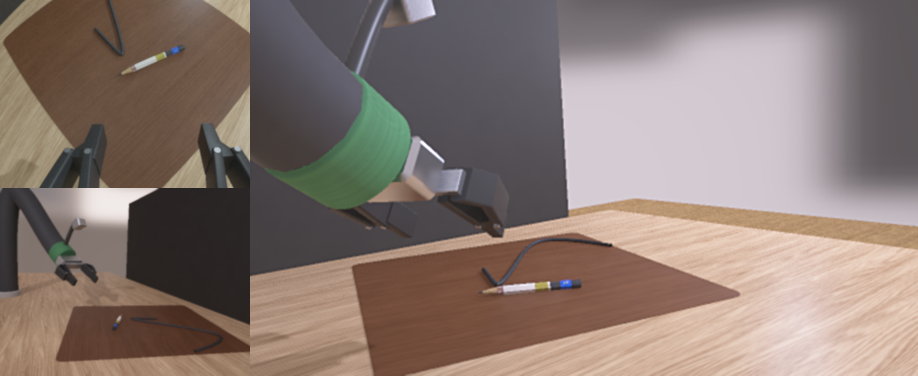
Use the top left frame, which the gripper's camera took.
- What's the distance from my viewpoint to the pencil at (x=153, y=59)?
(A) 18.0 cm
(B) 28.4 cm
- B
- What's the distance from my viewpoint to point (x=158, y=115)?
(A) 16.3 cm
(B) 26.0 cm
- B
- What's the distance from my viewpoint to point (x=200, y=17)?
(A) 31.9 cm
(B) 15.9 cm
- A
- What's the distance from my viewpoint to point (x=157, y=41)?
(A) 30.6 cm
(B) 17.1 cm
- A
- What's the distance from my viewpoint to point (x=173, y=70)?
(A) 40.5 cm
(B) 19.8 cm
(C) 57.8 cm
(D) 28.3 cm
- D
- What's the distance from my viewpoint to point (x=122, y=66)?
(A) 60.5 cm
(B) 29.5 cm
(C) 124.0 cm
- B
